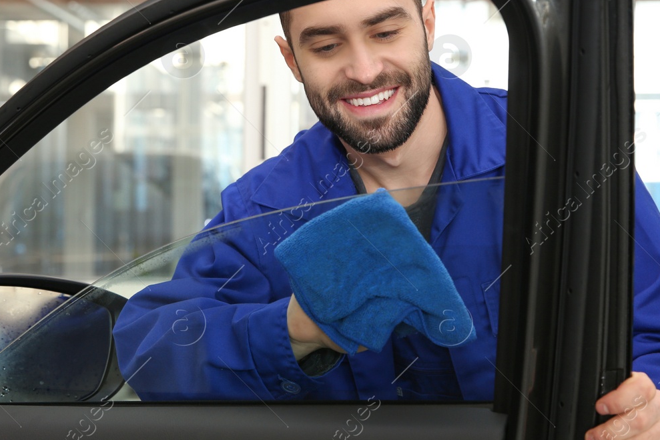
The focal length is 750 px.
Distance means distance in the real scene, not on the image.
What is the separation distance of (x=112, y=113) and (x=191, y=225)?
71cm

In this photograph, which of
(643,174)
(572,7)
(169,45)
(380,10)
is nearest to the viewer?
(572,7)

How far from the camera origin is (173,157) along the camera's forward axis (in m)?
3.86

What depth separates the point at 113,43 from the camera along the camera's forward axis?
860 mm

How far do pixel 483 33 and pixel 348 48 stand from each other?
2117 mm

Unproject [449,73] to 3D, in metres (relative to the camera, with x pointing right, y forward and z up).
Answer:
(0.22, 1.37, 0.27)

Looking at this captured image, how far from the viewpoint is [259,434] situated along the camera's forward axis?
830mm

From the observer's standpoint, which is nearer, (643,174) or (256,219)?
(256,219)

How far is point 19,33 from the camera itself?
379 centimetres

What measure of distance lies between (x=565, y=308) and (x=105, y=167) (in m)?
3.47

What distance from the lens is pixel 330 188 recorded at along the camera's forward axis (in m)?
1.11

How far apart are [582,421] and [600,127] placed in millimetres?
285

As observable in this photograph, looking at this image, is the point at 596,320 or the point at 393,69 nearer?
the point at 596,320

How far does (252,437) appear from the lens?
83 centimetres

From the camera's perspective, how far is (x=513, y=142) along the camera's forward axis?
765mm

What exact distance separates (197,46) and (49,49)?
2.62 feet

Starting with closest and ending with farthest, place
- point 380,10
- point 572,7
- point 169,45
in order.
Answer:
point 572,7 → point 169,45 → point 380,10

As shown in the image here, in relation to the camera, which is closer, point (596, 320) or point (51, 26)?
point (596, 320)

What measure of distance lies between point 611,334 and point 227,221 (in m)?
0.67

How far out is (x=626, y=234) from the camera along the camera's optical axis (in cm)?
74

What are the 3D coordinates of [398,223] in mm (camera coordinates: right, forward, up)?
(68, 754, -3)

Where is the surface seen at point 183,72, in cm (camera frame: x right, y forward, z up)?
(-75, 382, 76)

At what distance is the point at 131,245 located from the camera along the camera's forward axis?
3.91 meters
